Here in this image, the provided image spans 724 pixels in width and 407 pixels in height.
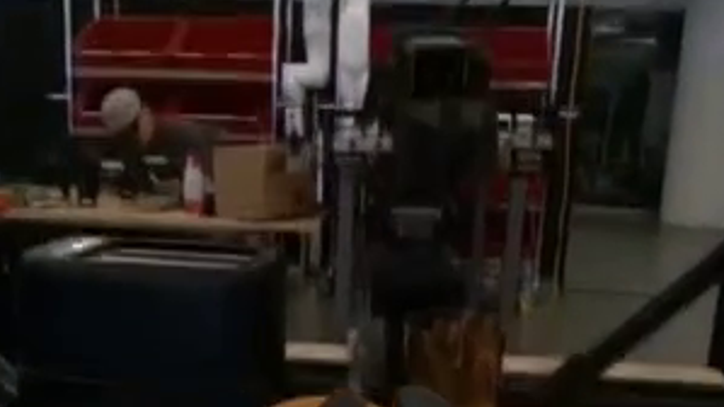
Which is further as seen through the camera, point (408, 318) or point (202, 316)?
point (408, 318)

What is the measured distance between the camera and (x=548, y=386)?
78.5 centimetres

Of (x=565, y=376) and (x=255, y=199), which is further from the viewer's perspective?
(x=255, y=199)

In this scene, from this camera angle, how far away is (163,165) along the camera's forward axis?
335.9 centimetres

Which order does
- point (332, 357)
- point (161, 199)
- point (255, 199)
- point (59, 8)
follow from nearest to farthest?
1. point (332, 357)
2. point (255, 199)
3. point (161, 199)
4. point (59, 8)

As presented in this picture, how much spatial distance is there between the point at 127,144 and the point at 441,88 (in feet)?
9.815

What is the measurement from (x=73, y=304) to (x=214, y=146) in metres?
2.592

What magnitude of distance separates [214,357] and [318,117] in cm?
227.4

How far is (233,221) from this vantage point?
2965 millimetres

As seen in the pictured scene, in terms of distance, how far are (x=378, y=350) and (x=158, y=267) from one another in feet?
0.802

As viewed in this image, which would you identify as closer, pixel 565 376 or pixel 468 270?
pixel 468 270

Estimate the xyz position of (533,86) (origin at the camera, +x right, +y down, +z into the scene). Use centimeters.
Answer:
(103.4, -69.7, 492.7)

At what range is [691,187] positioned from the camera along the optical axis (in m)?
5.187

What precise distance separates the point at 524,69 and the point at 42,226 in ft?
9.889

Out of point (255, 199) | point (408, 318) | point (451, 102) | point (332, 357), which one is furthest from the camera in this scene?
point (255, 199)

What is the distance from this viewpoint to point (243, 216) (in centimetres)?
295.2

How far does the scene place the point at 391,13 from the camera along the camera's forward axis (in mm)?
5047

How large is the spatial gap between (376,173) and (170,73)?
424.7cm

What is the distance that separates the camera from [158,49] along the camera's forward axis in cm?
473.3

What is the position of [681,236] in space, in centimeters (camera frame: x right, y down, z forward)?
(203.4, 22.1, 511.9)

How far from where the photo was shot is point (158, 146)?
342.9 cm

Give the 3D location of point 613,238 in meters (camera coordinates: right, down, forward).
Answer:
(1.582, 0.233, 5.042)

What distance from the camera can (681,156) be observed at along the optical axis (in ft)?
17.014
